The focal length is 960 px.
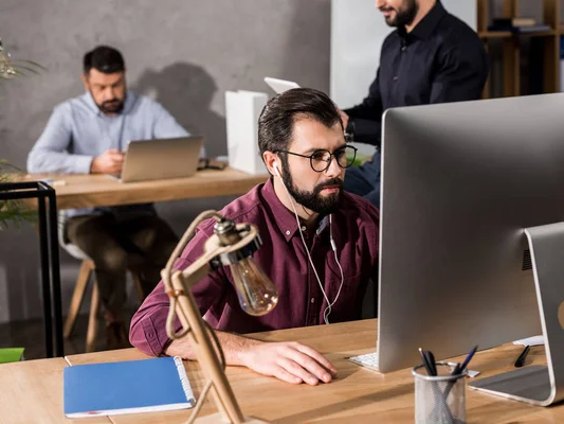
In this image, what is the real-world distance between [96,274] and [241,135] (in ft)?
2.98

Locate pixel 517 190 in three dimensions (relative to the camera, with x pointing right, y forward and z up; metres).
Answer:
(0.37, 1.51, 0.03)

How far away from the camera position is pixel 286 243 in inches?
83.0

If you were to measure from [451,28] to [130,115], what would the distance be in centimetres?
160

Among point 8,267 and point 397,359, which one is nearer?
point 397,359

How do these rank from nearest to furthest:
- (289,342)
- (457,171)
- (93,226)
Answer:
(457,171) → (289,342) → (93,226)

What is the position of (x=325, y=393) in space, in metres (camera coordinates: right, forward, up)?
(0.07, 1.61, -0.30)

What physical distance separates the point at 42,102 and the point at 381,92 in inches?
67.2

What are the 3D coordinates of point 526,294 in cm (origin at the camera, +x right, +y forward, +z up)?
(40, 158, -13)

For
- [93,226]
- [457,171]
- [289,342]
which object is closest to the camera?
[457,171]

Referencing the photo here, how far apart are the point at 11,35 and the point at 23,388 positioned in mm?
3355

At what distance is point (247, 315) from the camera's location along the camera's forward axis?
2087mm

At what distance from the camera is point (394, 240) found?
1409 millimetres

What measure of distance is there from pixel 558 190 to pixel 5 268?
12.4 feet

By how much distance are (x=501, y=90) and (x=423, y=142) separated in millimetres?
4380

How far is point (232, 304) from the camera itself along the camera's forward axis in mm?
2063

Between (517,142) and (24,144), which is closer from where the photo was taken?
(517,142)

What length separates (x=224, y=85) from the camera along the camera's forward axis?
5155 millimetres

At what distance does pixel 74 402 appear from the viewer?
1.58 m

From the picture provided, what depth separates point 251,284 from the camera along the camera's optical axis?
56.2 inches

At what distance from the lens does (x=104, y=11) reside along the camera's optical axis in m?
4.85

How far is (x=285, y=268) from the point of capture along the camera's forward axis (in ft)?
6.90
